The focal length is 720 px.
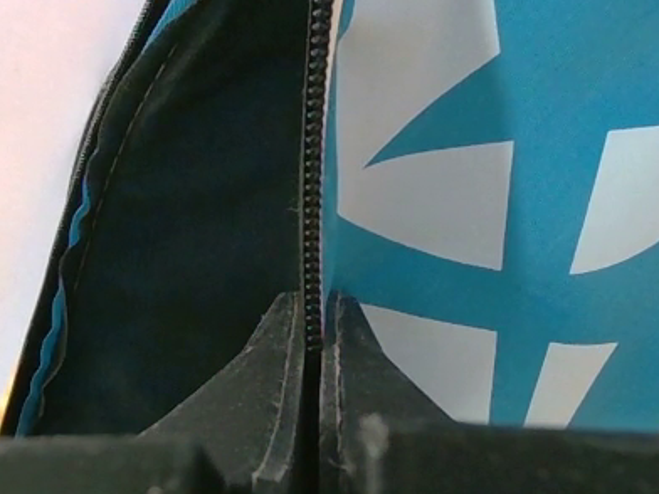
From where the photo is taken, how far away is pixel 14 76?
2.276 ft

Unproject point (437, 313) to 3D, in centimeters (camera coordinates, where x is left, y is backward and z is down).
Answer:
(-2.4, -16.1, 1.5)

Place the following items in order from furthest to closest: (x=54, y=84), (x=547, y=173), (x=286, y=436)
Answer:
(x=54, y=84)
(x=547, y=173)
(x=286, y=436)

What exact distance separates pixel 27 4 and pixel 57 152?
0.147m

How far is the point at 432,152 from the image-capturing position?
14.2 centimetres

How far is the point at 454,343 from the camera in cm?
16.8

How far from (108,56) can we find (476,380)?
2.187 ft

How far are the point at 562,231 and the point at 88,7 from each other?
26.53 inches

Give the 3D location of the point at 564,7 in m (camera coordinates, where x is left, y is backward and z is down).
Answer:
(-0.044, -0.136, -0.046)

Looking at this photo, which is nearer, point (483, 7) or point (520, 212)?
point (483, 7)

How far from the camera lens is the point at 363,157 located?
137 mm

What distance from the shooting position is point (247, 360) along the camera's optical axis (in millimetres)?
106

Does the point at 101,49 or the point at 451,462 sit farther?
the point at 101,49

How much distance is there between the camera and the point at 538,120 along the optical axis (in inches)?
5.81

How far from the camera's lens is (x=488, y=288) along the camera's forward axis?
0.164 meters

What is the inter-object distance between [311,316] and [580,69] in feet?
0.242

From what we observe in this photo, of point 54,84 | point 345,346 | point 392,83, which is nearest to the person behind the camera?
point 345,346

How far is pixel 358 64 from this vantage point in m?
0.129

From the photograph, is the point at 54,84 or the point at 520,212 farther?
the point at 54,84

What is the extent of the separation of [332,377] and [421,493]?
6.7 cm

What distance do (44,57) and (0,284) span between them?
0.236 metres

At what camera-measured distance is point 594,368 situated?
0.643 ft

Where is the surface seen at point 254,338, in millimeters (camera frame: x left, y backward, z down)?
(12, -117, 15)
